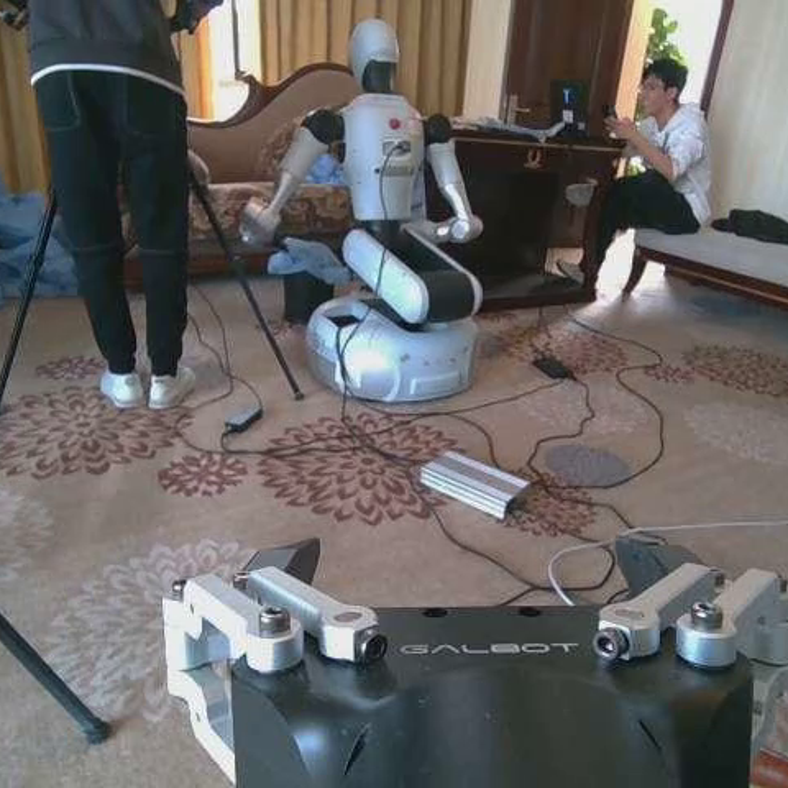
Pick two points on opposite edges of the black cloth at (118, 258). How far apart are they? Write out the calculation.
Actual span ≈ 79.5 cm
Opposite edges: (109, 72), (124, 374)
Span in pixels = √((124 − 109)² + (374 − 72)²) = 302 px
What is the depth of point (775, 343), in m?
3.09
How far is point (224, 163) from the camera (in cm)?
351.5
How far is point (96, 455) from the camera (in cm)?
165.0
